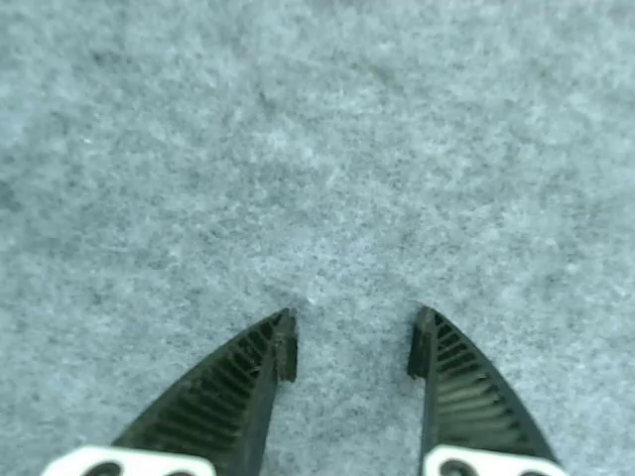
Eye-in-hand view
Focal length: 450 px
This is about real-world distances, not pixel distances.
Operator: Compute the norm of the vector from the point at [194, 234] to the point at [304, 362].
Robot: Approx. 4.4 centimetres
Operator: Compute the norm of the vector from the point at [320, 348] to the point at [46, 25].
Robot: Approx. 10.3 centimetres
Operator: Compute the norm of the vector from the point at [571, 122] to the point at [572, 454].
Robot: Approx. 9.5 centimetres
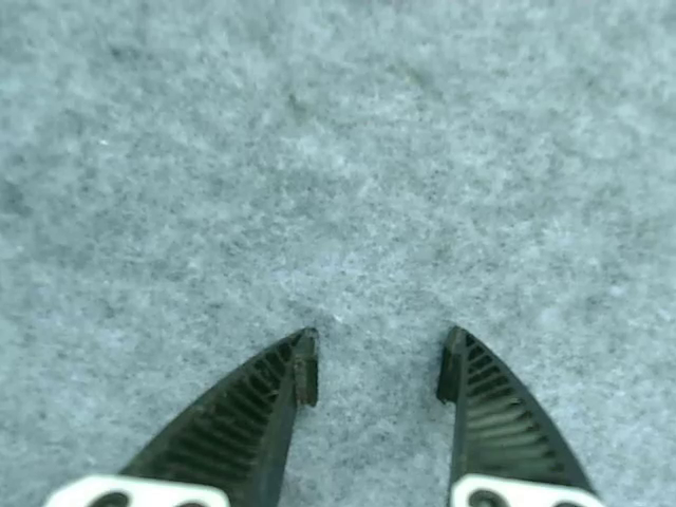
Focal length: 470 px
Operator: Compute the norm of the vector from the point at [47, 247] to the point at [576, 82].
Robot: Approx. 13.2 centimetres
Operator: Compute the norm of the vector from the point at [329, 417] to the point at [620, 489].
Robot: Approx. 8.4 centimetres
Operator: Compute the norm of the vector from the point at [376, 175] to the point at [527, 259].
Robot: Approx. 4.4 centimetres
